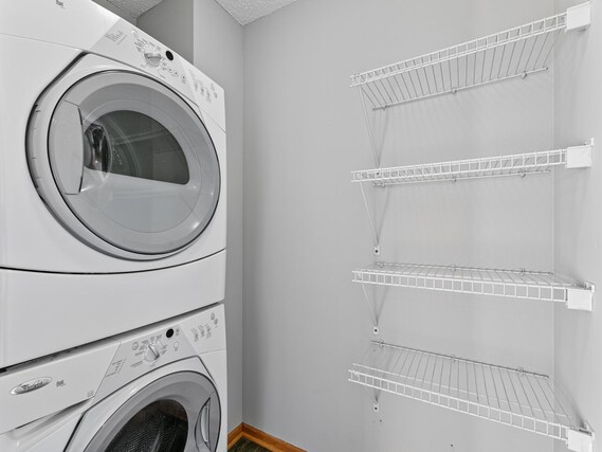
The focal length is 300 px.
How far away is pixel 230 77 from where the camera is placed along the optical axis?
1.73 m

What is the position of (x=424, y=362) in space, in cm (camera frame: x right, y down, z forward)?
(52, 57, 126)

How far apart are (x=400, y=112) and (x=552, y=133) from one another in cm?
55

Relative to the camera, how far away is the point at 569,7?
0.86 meters

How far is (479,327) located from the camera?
1170 mm

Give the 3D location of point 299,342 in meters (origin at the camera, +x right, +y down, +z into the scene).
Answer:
(-0.01, 0.62, 1.60)

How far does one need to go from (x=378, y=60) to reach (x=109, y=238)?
1.31 meters

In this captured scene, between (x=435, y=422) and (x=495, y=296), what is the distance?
1.92 ft

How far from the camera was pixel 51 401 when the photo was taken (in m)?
0.69

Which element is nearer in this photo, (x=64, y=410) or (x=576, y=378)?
(x=64, y=410)

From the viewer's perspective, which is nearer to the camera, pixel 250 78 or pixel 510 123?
pixel 510 123

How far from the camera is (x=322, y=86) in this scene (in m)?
1.54

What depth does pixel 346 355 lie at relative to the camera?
1467 millimetres

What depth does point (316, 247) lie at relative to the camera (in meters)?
1.56

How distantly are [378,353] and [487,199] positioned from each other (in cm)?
80

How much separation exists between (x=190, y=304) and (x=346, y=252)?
0.75m

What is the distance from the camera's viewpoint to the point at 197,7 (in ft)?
4.98

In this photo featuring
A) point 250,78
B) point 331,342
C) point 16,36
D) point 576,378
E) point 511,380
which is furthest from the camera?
point 250,78

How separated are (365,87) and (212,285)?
3.60ft

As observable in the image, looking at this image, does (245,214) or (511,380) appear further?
(245,214)

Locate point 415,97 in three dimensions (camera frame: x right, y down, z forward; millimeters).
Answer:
(487, -546, 1289)

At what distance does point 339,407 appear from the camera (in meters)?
1.49

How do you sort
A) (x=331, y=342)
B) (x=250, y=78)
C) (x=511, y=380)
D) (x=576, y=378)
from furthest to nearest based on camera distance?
(x=250, y=78) > (x=331, y=342) > (x=511, y=380) > (x=576, y=378)
